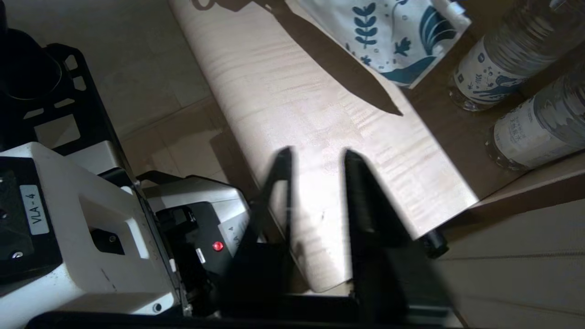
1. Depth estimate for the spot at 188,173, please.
Roughly 1108 mm.
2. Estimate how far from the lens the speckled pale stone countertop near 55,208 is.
I don't see the speckled pale stone countertop anywhere in the frame.
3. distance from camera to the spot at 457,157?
Roughly 352 mm.
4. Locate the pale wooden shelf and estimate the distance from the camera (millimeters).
293,100, 364 mm
